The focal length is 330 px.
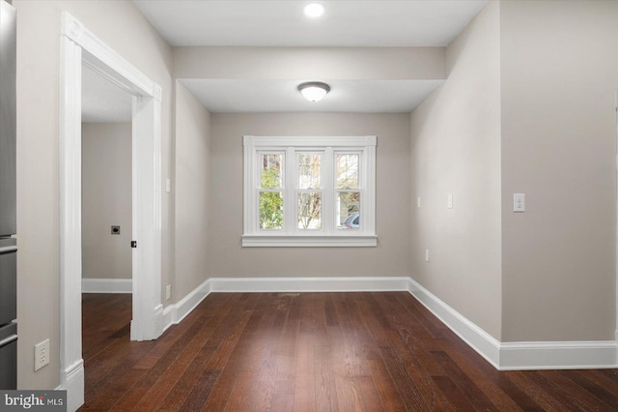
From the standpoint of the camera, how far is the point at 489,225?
252cm

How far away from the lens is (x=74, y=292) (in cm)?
192

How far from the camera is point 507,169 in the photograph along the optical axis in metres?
2.36

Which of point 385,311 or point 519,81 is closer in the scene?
point 519,81

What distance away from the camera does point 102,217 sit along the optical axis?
4.73 metres

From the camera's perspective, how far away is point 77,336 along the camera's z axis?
195 centimetres

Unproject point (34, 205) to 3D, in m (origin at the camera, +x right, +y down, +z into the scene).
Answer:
(-1.36, 0.00, 1.64)

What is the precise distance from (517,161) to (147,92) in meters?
2.95

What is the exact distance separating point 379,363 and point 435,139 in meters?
2.37

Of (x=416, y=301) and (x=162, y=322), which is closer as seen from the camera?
(x=162, y=322)

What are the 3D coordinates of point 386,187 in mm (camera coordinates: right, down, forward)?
(1072, -260, 4570)

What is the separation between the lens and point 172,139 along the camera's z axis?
129 inches

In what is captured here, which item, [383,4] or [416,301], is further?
[416,301]

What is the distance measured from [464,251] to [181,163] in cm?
285

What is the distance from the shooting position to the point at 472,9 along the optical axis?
267 cm

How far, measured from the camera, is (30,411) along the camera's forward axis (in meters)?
1.50

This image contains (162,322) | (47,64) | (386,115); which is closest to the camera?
(47,64)

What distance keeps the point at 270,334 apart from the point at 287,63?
2611mm

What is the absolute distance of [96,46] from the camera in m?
2.09

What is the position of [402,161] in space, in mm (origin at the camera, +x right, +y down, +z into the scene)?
(1280, -604, 4551)

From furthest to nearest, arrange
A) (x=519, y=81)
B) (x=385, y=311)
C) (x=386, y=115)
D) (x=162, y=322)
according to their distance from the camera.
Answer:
1. (x=386, y=115)
2. (x=385, y=311)
3. (x=162, y=322)
4. (x=519, y=81)

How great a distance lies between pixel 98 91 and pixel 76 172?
2146 millimetres

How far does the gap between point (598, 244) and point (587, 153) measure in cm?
65
